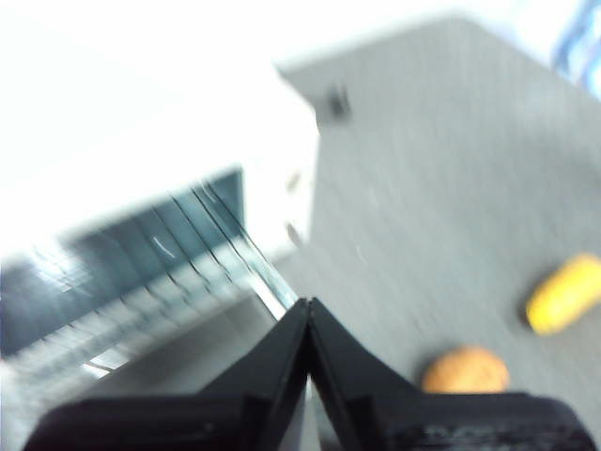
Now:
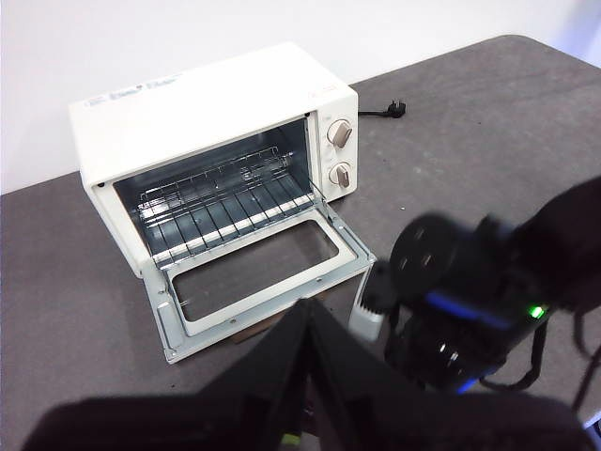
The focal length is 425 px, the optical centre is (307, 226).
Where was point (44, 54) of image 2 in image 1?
out of view
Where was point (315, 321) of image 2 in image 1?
on the gripper
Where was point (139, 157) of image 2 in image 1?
out of view
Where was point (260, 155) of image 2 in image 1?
hidden
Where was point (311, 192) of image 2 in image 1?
[248, 244]
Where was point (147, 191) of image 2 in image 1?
hidden
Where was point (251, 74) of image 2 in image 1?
[157, 86]
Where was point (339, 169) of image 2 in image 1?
[287, 220]
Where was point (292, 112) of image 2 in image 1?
[227, 161]
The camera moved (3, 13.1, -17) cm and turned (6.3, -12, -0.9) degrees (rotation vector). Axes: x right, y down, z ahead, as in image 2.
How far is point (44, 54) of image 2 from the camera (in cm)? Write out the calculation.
In image 1: out of view, so can't triangulate
Depth by eye ≈ 70.4 cm
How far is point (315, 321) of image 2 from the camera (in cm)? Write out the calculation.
In image 1: it moves with the camera, so can't triangulate
Depth by eye ≈ 11.1 cm
